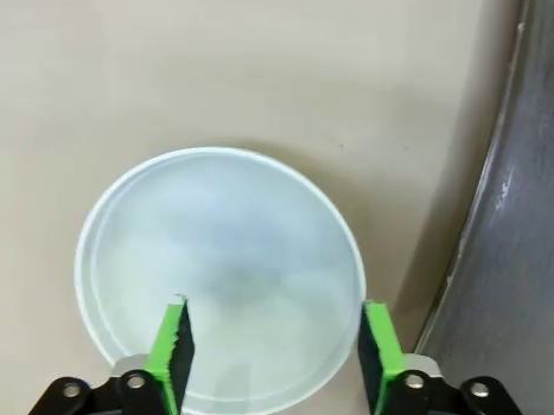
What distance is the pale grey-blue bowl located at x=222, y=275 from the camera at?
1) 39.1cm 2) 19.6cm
2
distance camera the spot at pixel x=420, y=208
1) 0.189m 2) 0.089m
1
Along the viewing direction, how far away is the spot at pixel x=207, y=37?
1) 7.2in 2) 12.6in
1
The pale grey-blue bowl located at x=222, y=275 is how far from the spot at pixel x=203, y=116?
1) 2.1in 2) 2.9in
2
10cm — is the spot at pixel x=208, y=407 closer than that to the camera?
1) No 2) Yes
1
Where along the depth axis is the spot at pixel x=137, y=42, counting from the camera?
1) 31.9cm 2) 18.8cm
2
